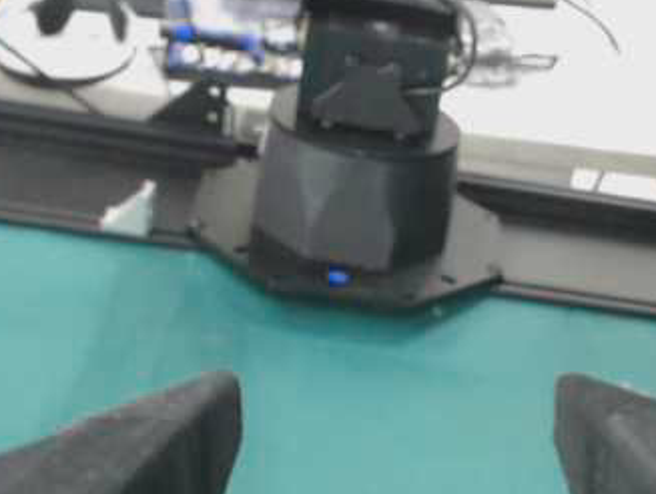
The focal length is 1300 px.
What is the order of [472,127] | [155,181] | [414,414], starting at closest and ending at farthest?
[414,414]
[155,181]
[472,127]

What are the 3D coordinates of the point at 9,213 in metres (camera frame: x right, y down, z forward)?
(-0.200, -0.020, 0.843)

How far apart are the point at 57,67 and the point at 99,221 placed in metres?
0.292

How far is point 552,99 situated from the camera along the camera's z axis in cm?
131.0

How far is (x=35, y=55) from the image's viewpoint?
1115 mm

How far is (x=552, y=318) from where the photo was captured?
0.818 meters

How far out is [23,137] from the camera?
96.3 centimetres

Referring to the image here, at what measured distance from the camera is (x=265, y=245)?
822 millimetres

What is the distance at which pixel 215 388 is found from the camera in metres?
0.142

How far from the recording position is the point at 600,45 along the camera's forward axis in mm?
1497

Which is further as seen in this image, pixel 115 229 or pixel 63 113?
pixel 63 113

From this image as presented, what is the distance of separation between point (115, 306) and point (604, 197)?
1.308ft

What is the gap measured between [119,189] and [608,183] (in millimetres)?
574

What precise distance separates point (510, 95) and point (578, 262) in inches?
17.16

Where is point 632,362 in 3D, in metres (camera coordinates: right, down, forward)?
(0.185, 0.069, 0.780)

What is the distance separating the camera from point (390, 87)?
76.9cm

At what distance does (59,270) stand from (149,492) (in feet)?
2.289

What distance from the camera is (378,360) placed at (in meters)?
0.746

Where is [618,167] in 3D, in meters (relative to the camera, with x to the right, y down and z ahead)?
(0.277, -0.076, 1.241)

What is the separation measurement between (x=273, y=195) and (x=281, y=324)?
9.5cm

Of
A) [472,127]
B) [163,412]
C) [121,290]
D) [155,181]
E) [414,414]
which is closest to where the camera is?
[163,412]

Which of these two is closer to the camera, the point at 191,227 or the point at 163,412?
the point at 163,412

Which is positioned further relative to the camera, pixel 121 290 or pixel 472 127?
pixel 472 127
